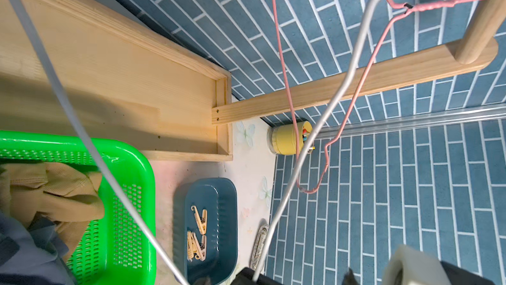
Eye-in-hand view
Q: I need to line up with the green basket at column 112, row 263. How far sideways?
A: 11.4 inches to the left.
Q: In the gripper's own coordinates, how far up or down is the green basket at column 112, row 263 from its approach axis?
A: 9.5 inches down.
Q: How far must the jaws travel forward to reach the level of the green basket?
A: Around 7.9 inches.
